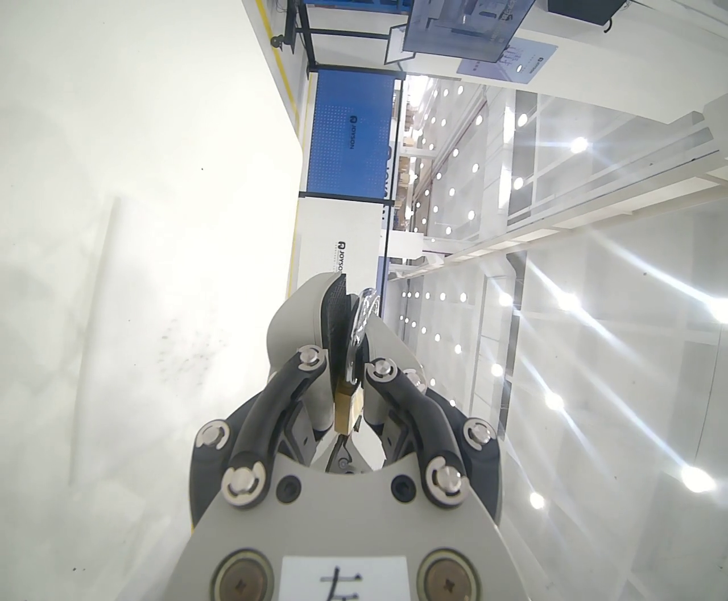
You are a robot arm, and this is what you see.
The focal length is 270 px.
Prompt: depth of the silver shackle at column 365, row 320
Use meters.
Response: Approximately 0.12m

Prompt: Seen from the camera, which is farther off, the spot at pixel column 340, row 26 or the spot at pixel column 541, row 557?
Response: The spot at pixel column 541, row 557

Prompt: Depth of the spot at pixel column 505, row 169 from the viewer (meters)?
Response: Approximately 4.55m

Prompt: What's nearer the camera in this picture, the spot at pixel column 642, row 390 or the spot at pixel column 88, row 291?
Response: The spot at pixel column 88, row 291

